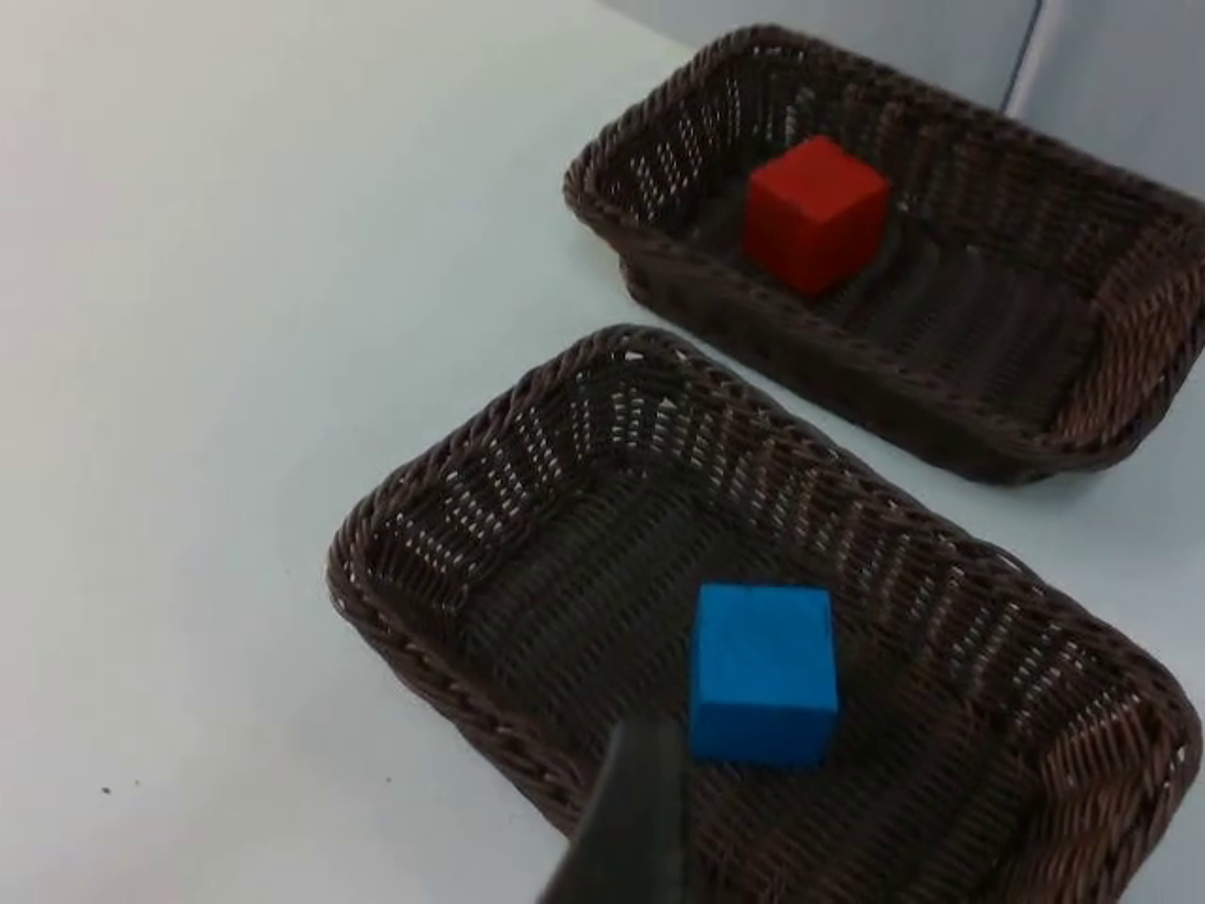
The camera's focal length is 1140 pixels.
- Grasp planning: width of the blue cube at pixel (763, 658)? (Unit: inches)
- 2.0 in
